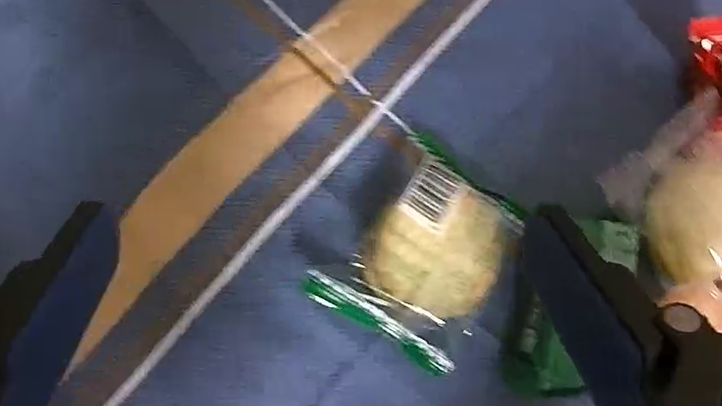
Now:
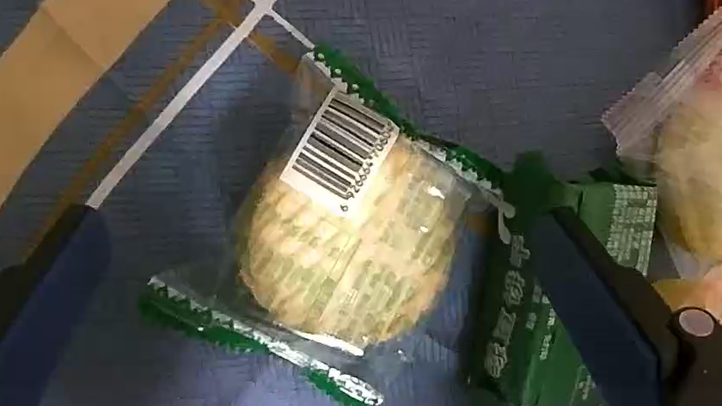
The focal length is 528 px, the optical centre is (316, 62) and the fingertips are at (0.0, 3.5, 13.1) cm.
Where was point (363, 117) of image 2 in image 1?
[446, 175]
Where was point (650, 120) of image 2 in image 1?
[634, 182]
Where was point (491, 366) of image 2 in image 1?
[525, 344]
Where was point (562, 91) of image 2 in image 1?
[576, 164]
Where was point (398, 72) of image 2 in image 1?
[465, 150]
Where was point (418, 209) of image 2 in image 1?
[476, 231]
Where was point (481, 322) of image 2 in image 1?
[518, 316]
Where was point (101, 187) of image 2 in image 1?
[273, 219]
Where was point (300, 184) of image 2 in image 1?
[409, 212]
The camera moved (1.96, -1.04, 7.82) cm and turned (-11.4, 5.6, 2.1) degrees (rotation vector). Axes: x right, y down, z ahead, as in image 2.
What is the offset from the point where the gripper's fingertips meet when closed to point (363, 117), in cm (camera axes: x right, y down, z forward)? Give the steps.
Same point in image 1: (446, 175)
Lens distortion: too large to triangulate
Estimated depth ≈ 11.6 cm
Right of the camera = (x - centre x) * depth / focal length = (363 - 316) * 11.6 / 528 = 1.0 cm
Down from the camera = (y - centre y) * depth / focal length = (117 - 62) * 11.6 / 528 = 1.2 cm
Offset = (right, down, depth) - fingertips = (1.0, 1.2, 11.6) - (0.0, 3.5, 13.1) = (1.0, -2.3, -1.5) cm
Would closing now pinch that exact spot? no
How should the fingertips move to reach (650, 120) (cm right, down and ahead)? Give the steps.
Same point in image 1: (634, 182)
Lens distortion: too large to triangulate
Estimated depth ≈ 13.0 cm
Right of the camera ≈ 9.6 cm
Down from the camera ≈ 1.7 cm
Offset = (right, down, depth) - fingertips = (9.6, 1.7, 13.0) - (0.0, 3.5, 13.1) = (9.6, -1.8, -0.1) cm
Would closing now pinch that exact spot? no
